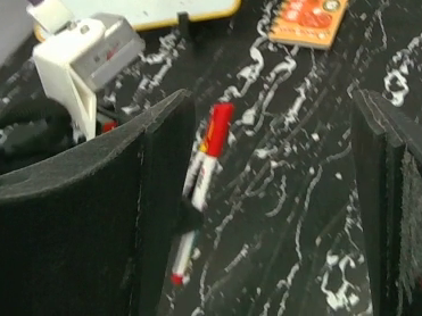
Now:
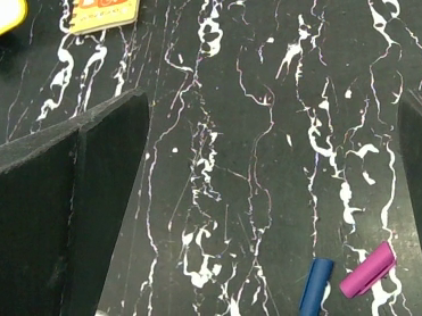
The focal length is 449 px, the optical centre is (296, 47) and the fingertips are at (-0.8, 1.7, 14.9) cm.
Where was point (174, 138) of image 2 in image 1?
[340, 164]
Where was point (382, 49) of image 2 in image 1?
out of view
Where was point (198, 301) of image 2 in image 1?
out of view
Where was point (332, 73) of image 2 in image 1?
out of view
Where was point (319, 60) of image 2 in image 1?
out of view
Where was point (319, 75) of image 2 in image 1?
out of view
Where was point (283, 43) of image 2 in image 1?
out of view
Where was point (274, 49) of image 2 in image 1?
out of view
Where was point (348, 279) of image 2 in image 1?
out of view
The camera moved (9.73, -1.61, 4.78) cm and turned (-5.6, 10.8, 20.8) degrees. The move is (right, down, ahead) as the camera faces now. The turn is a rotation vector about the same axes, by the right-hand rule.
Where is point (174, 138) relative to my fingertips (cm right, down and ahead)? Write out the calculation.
Match in image 1: (340, 164)
Lens distortion: small
Corrected for the turn = (340, 164) rotated by (5.6, -10.8, -20.8) degrees = (287, 111)
Shift in x = 287 - 174 = 113 px
Pixels from centre = 287 - 296 = -9 px
Depth = (focal length * move right - pixels from centre * move ahead) / shift = (449 * 9.73 - (-9) * 4.78) / 113 = (4368.77 - (-43.02)) / 113 = 4411.79 / 113 = 39.0 cm
Right of the camera = (x - centre x) * depth / focal length = (174 - 296) * 39.0 / 449 = -10.6 cm
Down from the camera = (y - centre y) * depth / focal length = (138 - 47) * 39.0 / 449 = 7.9 cm
Offset = (right, down, depth) - fingertips = (-10.6, 7.9, 39.0) - (-0.8, 1.7, 14.9) = (-9.8, 6.2, 24.1) cm
Between the fingers? no
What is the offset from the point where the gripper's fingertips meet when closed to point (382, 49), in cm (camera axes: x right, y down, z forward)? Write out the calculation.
Match in image 1: out of view, so can't triangulate
Estimated depth: about 36.7 cm
Right of the camera = (x - centre x) * depth / focal length = (382 - 296) * 36.7 / 449 = 7.0 cm
Down from the camera = (y - centre y) * depth / focal length = (49 - 47) * 36.7 / 449 = 0.2 cm
Offset = (right, down, depth) - fingertips = (7.0, 0.2, 36.7) - (-0.8, 1.7, 14.9) = (7.8, -1.5, 21.8) cm
Between the fingers? no
